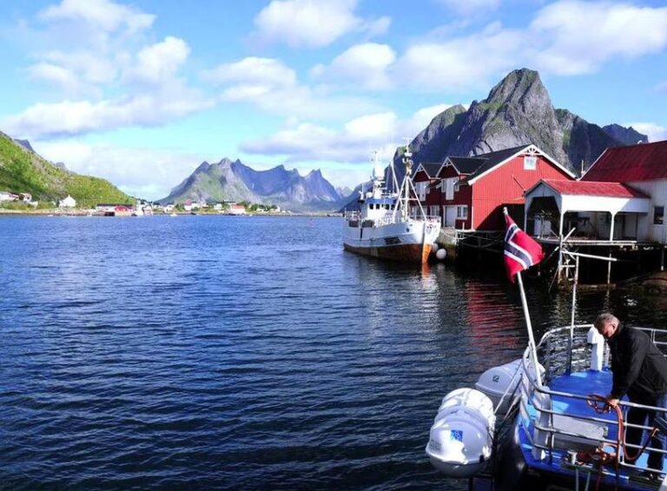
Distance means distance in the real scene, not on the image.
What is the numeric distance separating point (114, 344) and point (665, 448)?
18.5 metres

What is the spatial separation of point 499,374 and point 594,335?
2231 millimetres

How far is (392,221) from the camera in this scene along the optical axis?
55250 millimetres

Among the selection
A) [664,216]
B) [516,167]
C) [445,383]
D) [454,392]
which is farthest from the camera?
[516,167]

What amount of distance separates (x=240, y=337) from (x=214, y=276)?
2061 centimetres

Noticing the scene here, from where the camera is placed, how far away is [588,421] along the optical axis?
29.0 ft

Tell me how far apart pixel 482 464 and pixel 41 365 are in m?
15.2

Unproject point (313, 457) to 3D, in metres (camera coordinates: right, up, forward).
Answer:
(-0.44, -4.61, 11.88)

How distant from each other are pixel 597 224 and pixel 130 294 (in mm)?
34692

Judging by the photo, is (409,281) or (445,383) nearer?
(445,383)

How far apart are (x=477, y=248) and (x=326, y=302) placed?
22.9 metres

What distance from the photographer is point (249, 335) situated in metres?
22.5

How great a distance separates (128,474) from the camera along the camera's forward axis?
11.1m

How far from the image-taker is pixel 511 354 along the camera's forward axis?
792 inches

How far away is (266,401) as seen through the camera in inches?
590

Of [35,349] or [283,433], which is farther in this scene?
[35,349]

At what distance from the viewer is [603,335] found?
7879 millimetres

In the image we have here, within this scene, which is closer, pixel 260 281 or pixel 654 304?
pixel 654 304

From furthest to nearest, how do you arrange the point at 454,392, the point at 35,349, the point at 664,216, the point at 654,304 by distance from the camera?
the point at 664,216, the point at 654,304, the point at 35,349, the point at 454,392

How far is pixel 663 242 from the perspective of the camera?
37719 millimetres

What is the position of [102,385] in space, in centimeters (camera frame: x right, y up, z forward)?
(-686, -415, 1619)

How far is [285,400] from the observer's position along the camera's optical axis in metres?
15.0

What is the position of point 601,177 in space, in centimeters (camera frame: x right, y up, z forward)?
(2268, 574, 4622)
